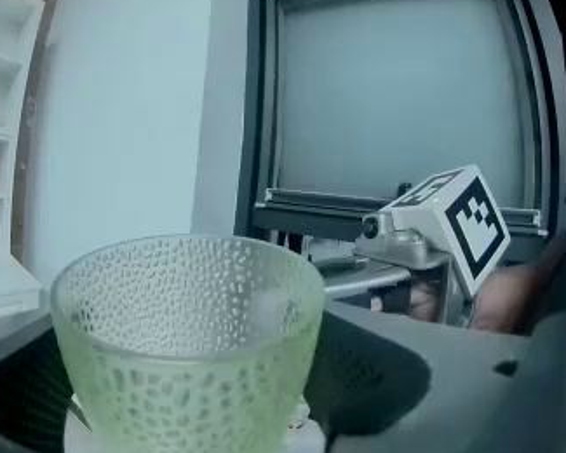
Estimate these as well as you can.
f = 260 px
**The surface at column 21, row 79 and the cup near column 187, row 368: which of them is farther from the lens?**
surface at column 21, row 79

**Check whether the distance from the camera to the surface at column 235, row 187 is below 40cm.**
nope

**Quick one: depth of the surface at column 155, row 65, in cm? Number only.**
59.1

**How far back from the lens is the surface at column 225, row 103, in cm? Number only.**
66.1

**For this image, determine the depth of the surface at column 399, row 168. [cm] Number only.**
79.6

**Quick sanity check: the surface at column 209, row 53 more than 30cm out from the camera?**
yep

